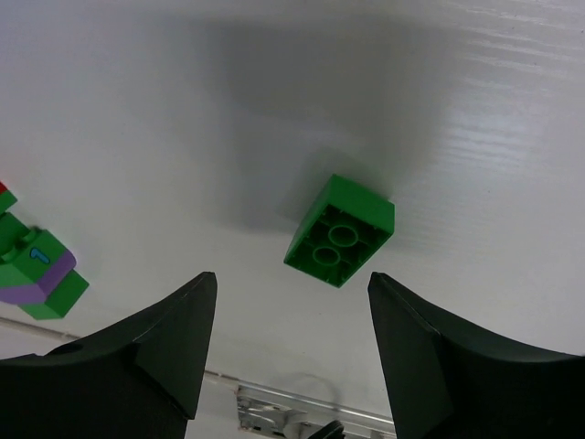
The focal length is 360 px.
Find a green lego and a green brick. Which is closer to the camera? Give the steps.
Green lego: pixel (348, 223), depth ≈ 15.0 cm
Green brick: pixel (71, 287), depth ≈ 26.3 cm
Compare the depths: 15.0 < 26.3
Closer: green lego
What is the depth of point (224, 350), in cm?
30.4
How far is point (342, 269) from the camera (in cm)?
17.3
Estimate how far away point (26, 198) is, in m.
0.219
